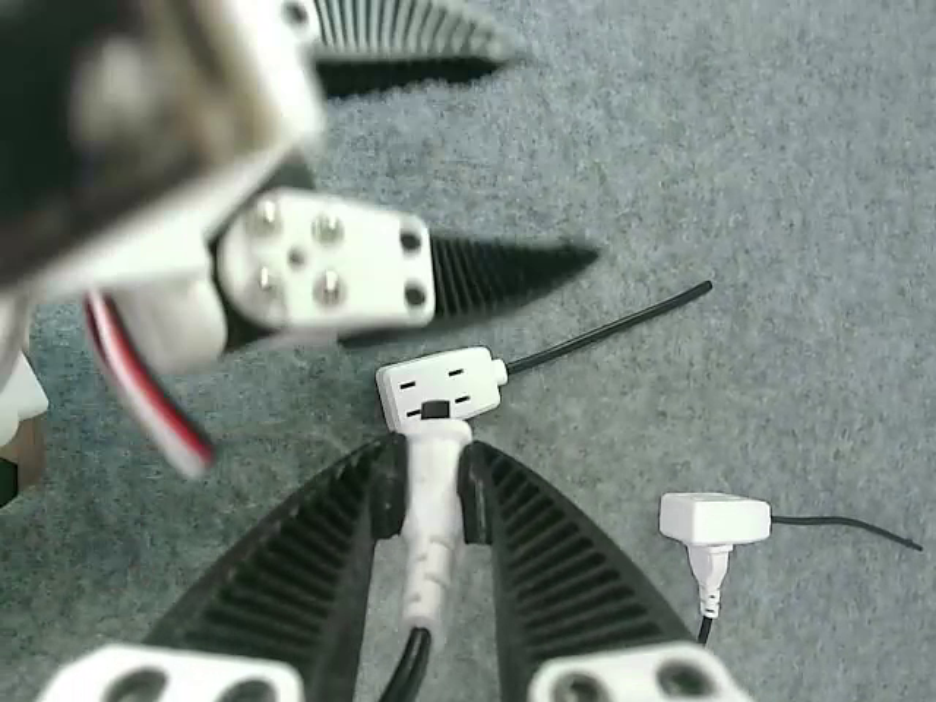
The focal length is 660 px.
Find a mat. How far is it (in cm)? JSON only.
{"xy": [761, 176], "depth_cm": 35.6}
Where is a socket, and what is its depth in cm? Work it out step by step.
Pixel: (440, 386)
Edges: (382, 403), (506, 373)
Apparent size = √((506 − 382)² + (403 − 373)²) = 128 px
Actual size ≈ 5.8 cm
Depth = focal length × actual size / apparent size = 660 × 5.8 / 128 = 29.9 cm
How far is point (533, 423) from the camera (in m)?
0.313
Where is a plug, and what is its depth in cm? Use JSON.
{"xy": [427, 549], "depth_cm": 12.0}
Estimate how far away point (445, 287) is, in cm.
12.7
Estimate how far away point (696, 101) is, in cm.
34.3
